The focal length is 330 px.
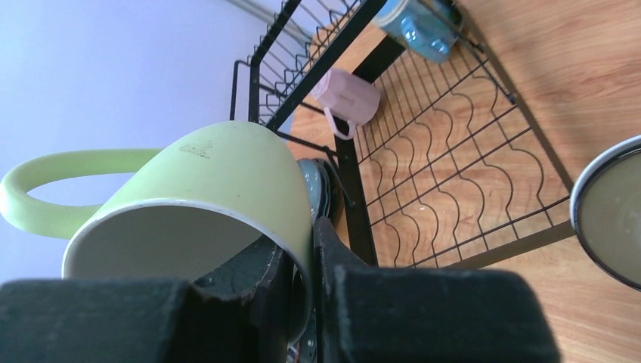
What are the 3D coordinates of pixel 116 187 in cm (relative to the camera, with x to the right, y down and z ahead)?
(-48.1, 2.0, 77.0)

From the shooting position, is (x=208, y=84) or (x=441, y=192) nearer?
(x=441, y=192)

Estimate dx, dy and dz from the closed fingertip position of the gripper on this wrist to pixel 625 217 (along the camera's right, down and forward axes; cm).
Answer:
(23.8, 1.0, 9.3)

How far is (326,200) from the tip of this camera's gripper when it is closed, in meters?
0.484

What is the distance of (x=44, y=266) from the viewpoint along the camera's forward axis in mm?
698

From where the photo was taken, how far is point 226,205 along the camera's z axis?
9.6 cm

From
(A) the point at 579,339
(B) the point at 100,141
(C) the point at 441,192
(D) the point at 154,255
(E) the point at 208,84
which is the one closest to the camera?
(D) the point at 154,255

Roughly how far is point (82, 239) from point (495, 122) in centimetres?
43.6

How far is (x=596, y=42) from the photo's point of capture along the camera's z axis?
1.163ft

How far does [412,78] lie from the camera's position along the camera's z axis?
0.552 m

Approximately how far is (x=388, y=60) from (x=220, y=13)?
54.1cm

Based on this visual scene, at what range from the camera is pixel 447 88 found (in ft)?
1.583

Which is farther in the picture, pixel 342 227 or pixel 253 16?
pixel 253 16

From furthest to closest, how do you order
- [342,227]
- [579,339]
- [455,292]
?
[342,227] → [579,339] → [455,292]

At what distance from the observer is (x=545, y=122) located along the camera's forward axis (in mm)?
377

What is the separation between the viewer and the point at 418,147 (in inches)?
19.77

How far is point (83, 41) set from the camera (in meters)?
0.728

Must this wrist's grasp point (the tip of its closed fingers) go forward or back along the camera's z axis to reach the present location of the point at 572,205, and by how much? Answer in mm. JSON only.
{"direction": "forward", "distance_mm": 110}

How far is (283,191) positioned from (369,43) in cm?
68.9

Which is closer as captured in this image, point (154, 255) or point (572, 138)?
point (154, 255)

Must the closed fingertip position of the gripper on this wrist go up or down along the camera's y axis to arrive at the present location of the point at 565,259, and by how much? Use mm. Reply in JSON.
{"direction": "down", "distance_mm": 63}

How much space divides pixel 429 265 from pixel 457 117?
208 mm

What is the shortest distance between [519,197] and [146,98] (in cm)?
81.3

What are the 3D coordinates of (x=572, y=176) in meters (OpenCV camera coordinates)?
(0.271, -0.003, 0.340)

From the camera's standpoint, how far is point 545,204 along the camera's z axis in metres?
0.339

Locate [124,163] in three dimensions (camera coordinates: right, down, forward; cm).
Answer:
(-8.9, -0.7, 14.9)

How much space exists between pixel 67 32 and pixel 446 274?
94.7 cm
